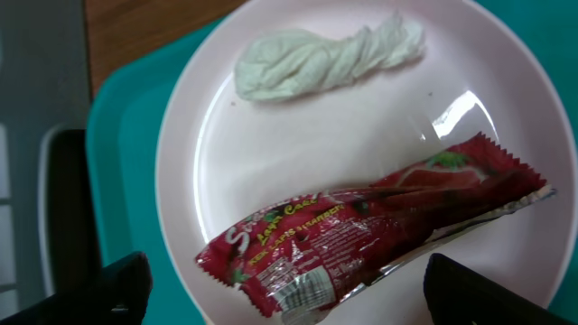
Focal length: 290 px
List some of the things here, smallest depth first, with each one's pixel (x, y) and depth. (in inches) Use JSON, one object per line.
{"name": "crumpled white tissue", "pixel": [280, 66], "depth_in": 5.6}
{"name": "white plate", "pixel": [222, 158], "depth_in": 6.5}
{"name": "teal tray", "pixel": [125, 117], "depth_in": 8.5}

